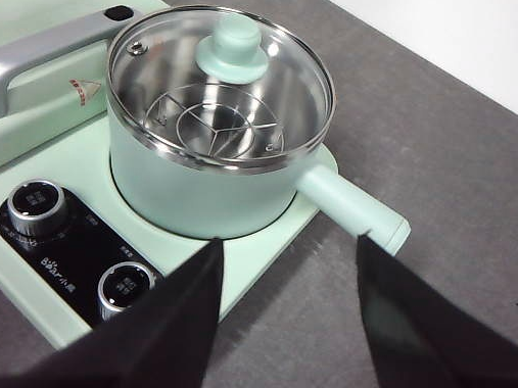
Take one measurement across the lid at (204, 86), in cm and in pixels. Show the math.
Actual span ≈ 15.3 cm
Edges: (109, 77), (334, 100)
Apparent span = √((334 - 109)² + (100 - 77)²) = 226 px
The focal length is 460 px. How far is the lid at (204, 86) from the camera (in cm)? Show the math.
Distance from the camera = focal length · actual span / apparent span = 460 · 15.3 / 226 = 31.1 cm
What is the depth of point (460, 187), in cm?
51.8
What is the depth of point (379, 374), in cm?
10.2
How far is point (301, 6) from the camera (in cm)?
68.8
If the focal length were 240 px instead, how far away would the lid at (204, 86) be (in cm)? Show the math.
Distance from the camera = focal length · actual span / apparent span = 240 · 15.3 / 226 = 16.2 cm
